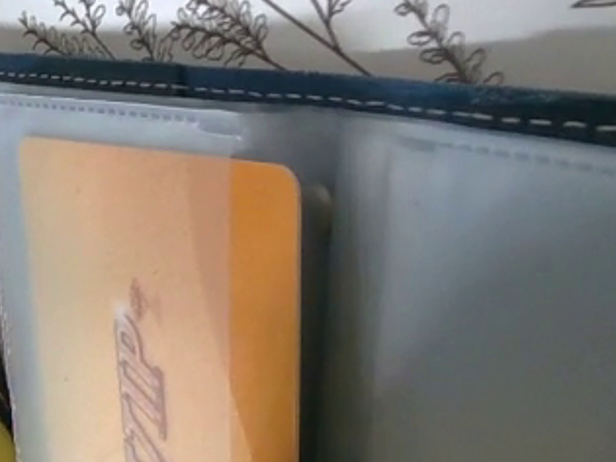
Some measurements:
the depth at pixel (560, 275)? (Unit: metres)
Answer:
0.070m.
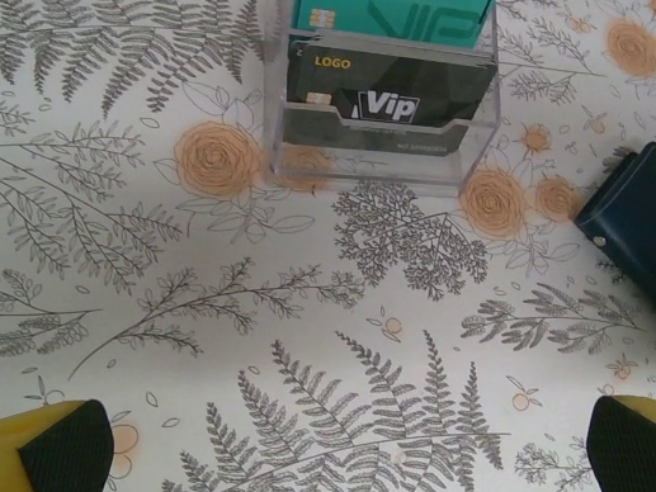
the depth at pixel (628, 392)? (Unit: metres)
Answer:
0.252m.
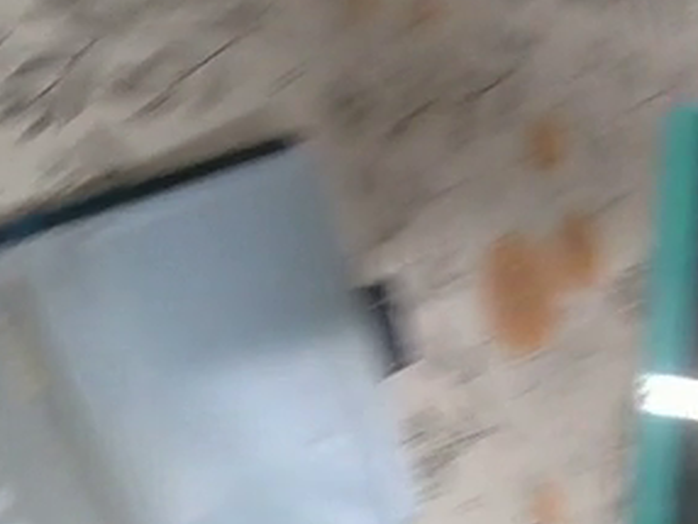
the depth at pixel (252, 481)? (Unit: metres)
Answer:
0.202m.
